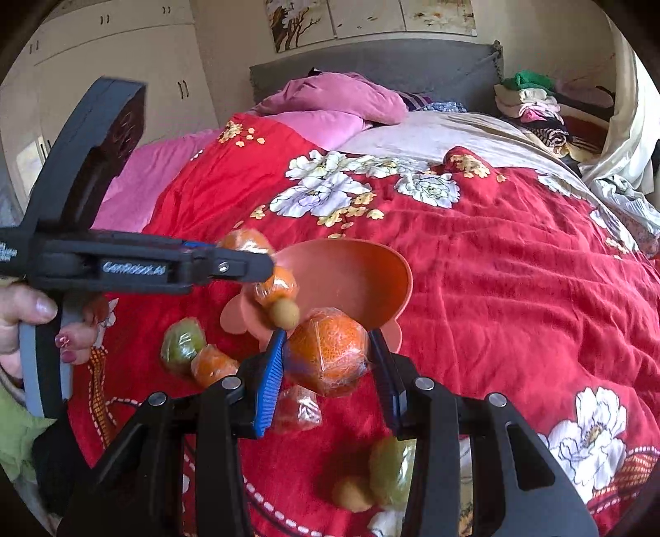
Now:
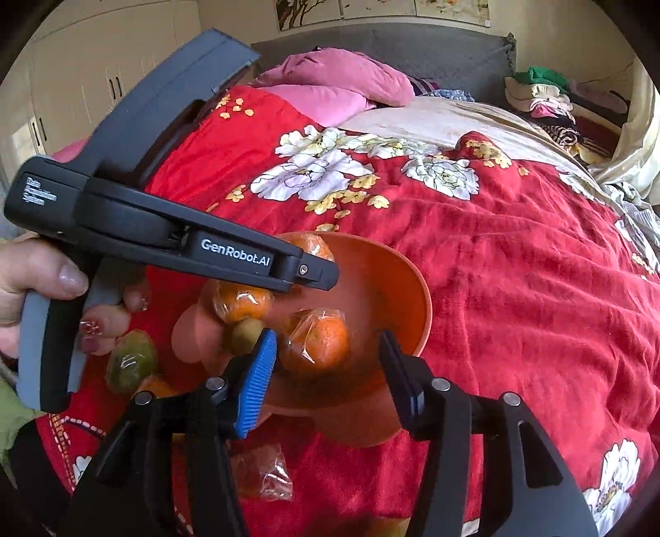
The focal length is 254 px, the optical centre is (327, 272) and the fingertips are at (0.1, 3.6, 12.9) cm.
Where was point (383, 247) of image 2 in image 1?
[380, 245]
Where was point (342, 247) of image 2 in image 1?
[349, 248]
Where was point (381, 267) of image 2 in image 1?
[378, 260]
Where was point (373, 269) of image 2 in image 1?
[372, 262]
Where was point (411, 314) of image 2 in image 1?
[400, 289]
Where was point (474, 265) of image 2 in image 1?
[451, 256]
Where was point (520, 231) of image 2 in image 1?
[489, 227]
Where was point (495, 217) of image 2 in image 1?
[469, 219]
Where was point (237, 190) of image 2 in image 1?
[259, 209]
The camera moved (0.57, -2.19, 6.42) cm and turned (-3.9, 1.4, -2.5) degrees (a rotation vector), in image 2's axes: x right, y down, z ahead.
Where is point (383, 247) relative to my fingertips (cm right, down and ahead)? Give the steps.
Match in image 1: (380, 245)
Lens distortion: small
With the camera's turn undone = (380, 245) rotated by (3.9, -1.4, 2.5) degrees = (376, 230)
Disparity in y = 230 - 247 = -17 px
Pixels from centre = 230 - 272 = -42 px
Depth = (focal length * move down - pixels from centre * move ahead) / disparity = (254 * (-2.19) - (-42) * 6.42) / (-17) = (-556.26 - (-269.64)) / (-17) = -286.62 / (-17) = 16.9 cm
Right of the camera = (x - centre x) * depth / focal length = (383 - 327) * 16.9 / 254 = 3.7 cm
Down from the camera = (y - centre y) * depth / focal length = (247 - 272) * 16.9 / 254 = -1.7 cm
Offset = (right, down, depth) - fingertips = (3.7, -1.7, 16.9) - (0.1, 3.6, 12.9) = (3.6, -5.3, 4.0) cm
If I closed now, would that point be between the fingertips? no
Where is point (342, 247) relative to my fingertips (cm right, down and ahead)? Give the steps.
Match in image 1: (349, 248)
Lens distortion: small
With the camera's turn undone = (349, 248) rotated by (3.9, -1.4, 2.5) degrees = (344, 231)
Disparity in y = 231 - 247 = -16 px
Pixels from centre = 231 - 272 = -41 px
Depth = (focal length * move down - pixels from centre * move ahead) / disparity = (254 * (-2.19) - (-41) * 6.42) / (-16) = (-556.26 - (-263.22)) / (-16) = -293.04 / (-16) = 18.3 cm
Right of the camera = (x - centre x) * depth / focal length = (342 - 327) * 18.3 / 254 = 1.1 cm
Down from the camera = (y - centre y) * depth / focal length = (247 - 272) * 18.3 / 254 = -1.8 cm
Offset = (right, down, depth) - fingertips = (1.1, -1.8, 18.3) - (0.1, 3.6, 12.9) = (1.0, -5.4, 5.4) cm
If I closed now, would that point be between the fingertips? no
